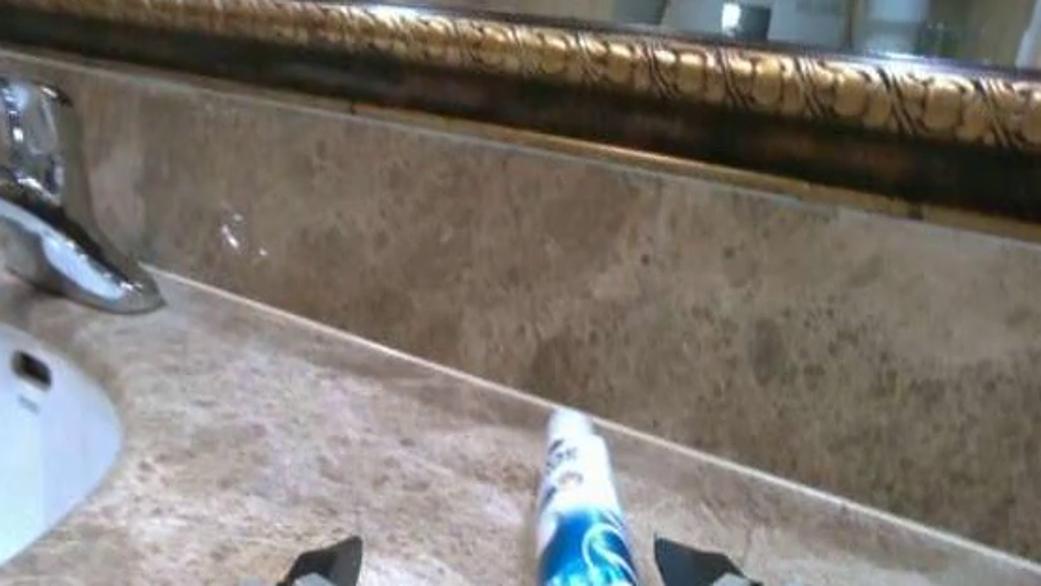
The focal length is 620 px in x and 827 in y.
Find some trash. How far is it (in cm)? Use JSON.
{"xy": [582, 524], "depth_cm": 22.9}
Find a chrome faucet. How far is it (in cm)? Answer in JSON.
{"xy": [2, 204], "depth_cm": 42.1}
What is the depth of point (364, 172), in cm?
43.5
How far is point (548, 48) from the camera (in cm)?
35.9
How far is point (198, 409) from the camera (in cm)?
35.1
